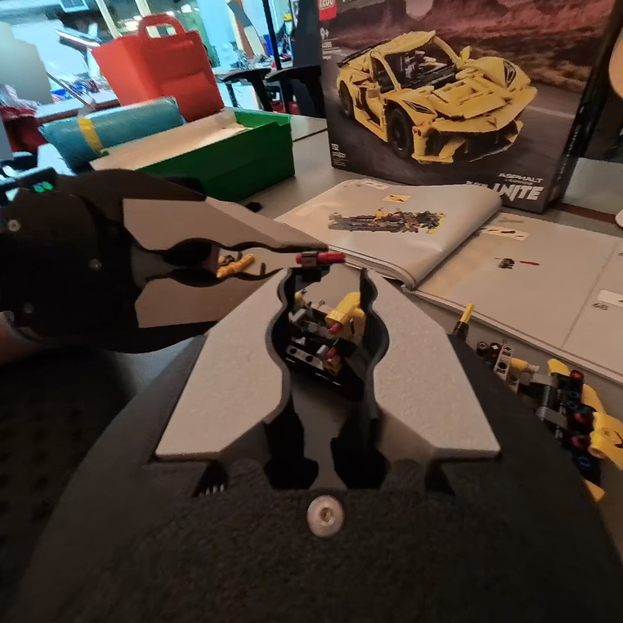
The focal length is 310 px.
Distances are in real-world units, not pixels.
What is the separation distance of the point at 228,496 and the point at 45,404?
0.284m

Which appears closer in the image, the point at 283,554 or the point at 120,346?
the point at 283,554

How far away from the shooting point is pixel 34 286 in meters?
0.164

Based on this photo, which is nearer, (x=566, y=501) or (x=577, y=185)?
(x=566, y=501)

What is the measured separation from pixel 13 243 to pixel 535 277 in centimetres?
37.8

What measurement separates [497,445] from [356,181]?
1.751 ft

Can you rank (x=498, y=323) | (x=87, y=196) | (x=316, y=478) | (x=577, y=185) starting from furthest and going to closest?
(x=577, y=185), (x=498, y=323), (x=316, y=478), (x=87, y=196)

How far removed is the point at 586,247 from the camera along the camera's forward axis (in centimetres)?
29.4

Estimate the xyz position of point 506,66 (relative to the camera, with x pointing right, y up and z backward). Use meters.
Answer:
(0.209, 0.261, -0.305)

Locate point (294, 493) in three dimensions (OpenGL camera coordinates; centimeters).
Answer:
(-0.3, -3.1, -5.4)

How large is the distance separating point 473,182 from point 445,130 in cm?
7.8

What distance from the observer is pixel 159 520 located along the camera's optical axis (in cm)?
5.2

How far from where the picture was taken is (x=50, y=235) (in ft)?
0.518

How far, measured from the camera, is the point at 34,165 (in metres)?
1.289

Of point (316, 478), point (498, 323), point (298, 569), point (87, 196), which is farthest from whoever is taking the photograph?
point (498, 323)

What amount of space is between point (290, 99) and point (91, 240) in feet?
10.084

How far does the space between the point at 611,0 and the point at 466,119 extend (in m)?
0.145

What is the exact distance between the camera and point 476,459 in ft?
0.198

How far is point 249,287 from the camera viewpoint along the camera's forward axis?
15.7cm

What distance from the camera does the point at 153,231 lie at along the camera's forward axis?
15.7 centimetres

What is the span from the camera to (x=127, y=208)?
6.15 inches

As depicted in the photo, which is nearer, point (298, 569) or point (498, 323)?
point (298, 569)

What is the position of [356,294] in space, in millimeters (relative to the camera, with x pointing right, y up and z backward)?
(34, 13, -218)
